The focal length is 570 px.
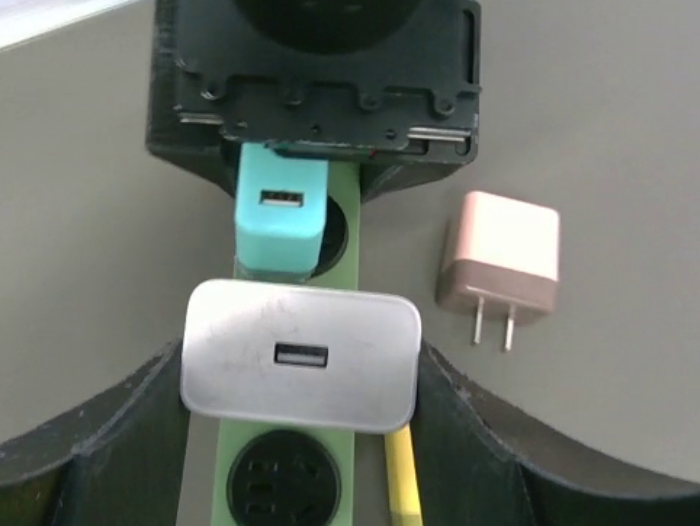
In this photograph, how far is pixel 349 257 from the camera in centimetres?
21.2

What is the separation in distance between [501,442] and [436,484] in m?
0.033

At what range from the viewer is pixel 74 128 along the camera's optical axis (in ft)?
0.795

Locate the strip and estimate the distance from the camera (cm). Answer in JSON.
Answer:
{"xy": [286, 484], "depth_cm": 17.2}

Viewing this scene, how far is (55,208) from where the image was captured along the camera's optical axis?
22.9 cm

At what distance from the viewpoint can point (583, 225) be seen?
26.5cm

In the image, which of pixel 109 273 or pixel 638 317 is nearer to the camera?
pixel 109 273

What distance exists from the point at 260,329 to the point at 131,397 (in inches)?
1.37

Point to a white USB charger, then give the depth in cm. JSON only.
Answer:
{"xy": [299, 356], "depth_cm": 12.6}

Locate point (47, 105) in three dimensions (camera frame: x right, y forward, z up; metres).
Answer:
(-0.134, 0.244, 0.070)

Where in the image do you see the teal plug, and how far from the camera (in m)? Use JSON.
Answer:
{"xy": [283, 212], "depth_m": 0.166}

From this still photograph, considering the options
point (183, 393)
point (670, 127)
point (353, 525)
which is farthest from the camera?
point (670, 127)

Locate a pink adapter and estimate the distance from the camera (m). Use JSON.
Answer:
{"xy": [501, 255], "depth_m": 0.224}

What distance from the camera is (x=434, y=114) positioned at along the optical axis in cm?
15.7

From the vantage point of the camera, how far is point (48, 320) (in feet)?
0.702

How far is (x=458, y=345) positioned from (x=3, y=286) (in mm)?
184

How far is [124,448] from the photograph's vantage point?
0.280ft

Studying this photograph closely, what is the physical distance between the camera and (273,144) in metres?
0.156

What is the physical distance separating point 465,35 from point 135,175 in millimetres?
147

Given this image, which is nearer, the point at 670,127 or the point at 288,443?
the point at 288,443

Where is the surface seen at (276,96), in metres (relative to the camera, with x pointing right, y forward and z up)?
(-0.020, 0.152, 0.044)
